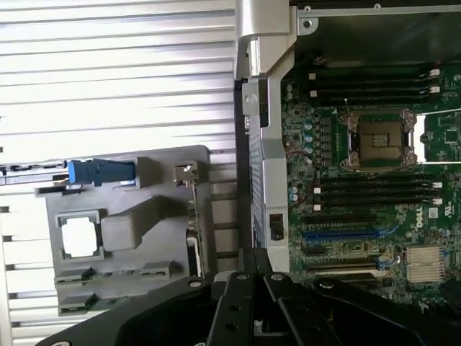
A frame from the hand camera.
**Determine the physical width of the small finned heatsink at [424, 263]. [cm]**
Approximately 4.6 cm

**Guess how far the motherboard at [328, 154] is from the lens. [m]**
Approximately 0.352 m

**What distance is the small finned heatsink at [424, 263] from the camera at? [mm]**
Approximately 359 mm

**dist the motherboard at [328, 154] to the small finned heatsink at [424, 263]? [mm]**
Approximately 188 mm

